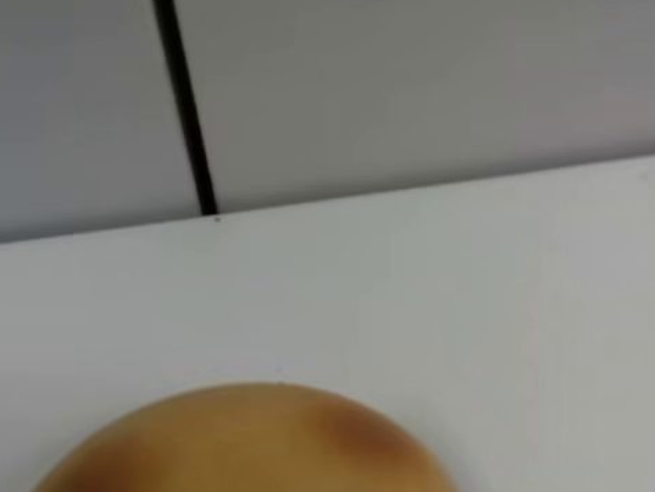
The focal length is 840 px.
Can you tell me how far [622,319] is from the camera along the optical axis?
32.9 centimetres

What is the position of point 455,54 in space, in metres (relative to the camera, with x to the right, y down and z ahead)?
(0.055, -0.082, 0.360)

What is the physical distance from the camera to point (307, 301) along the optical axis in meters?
0.341

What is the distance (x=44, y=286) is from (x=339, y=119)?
0.145 metres

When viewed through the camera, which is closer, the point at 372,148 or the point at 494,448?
the point at 494,448

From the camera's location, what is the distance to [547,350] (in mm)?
319

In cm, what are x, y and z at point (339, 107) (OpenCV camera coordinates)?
(0.5, -6.2, 37.3)

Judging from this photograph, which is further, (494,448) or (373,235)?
(373,235)

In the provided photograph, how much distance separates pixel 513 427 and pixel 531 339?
1.64 inches

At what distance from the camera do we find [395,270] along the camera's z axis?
352mm

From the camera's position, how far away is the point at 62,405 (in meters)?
0.307

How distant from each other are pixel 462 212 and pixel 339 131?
0.067 metres

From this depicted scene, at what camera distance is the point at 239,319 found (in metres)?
0.334

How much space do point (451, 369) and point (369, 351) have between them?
3.2 cm

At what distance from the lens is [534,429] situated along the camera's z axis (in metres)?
0.295

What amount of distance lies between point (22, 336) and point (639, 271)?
249 mm

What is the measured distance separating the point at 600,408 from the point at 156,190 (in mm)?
214

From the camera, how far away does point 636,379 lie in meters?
0.308

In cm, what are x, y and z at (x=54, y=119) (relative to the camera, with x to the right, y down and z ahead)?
(-11.3, -5.2, 35.2)

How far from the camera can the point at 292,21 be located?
33.5 centimetres
